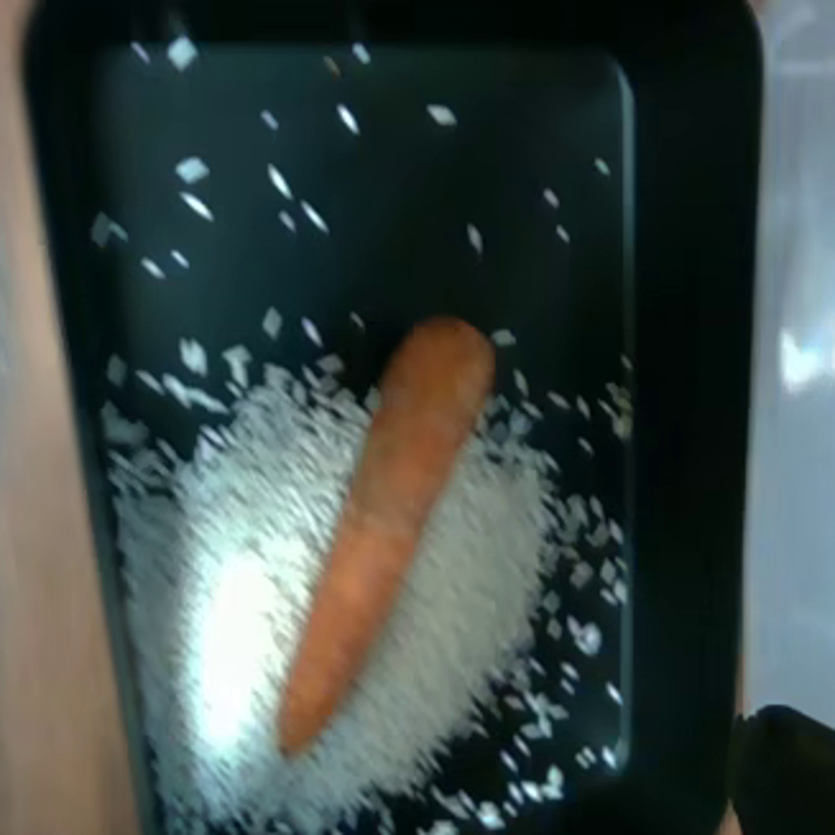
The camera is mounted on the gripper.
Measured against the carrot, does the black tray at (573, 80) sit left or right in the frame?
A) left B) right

B

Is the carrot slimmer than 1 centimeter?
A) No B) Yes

A

